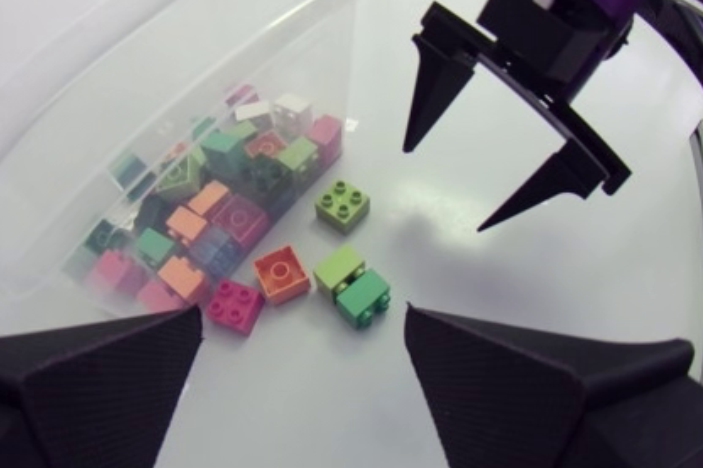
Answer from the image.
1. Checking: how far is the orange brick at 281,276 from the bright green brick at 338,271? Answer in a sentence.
The straight-line distance between the orange brick at 281,276 and the bright green brick at 338,271 is 0.048 metres.
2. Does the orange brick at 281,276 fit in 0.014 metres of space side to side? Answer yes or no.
No.
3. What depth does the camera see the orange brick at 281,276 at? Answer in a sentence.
Along the camera's viewing axis, the orange brick at 281,276 is 0.279 metres out.
